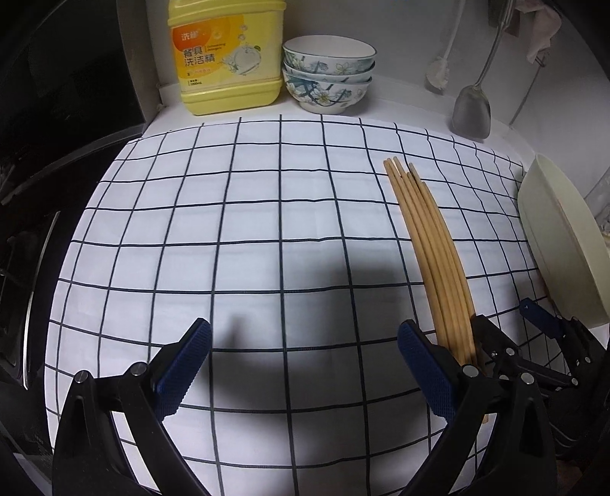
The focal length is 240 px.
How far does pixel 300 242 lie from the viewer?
0.172m

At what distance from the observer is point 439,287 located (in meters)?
0.161

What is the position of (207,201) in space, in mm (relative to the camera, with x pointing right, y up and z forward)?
(-83, 46, 185)

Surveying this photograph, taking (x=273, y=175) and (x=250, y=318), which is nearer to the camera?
(x=250, y=318)

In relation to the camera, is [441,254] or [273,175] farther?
[273,175]

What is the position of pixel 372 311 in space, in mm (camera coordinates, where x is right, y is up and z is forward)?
(45, -38, 151)

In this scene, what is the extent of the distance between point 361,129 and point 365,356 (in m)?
0.238

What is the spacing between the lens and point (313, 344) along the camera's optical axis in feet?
0.452

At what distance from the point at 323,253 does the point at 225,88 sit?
0.799ft

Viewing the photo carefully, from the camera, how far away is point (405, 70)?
278 mm

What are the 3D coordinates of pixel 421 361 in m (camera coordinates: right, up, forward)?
(0.049, -0.045, 0.082)

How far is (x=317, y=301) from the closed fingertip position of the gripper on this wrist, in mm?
24

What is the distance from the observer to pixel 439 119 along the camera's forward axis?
0.325m

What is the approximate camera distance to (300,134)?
23.0 cm

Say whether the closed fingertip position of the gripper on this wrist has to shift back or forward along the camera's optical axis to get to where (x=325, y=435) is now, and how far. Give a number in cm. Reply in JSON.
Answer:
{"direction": "back", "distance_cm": 2.2}

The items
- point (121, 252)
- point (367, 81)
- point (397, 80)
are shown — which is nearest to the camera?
point (121, 252)

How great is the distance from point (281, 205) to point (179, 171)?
115 mm

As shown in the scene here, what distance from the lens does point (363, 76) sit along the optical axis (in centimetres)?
21.0

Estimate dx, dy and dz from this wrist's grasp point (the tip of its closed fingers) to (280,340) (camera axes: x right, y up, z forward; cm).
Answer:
(-1.5, -1.8, 0.7)

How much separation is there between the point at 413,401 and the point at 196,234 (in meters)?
0.199

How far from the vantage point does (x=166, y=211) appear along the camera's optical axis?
0.579 feet

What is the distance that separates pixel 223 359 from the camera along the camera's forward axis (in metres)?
0.128

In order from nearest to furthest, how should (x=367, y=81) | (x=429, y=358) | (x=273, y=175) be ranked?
(x=429, y=358) < (x=273, y=175) < (x=367, y=81)

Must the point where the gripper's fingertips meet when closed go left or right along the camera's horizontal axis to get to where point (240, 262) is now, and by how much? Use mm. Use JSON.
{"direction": "left", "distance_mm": 45}

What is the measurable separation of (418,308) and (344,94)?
244mm

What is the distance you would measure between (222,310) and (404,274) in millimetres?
133
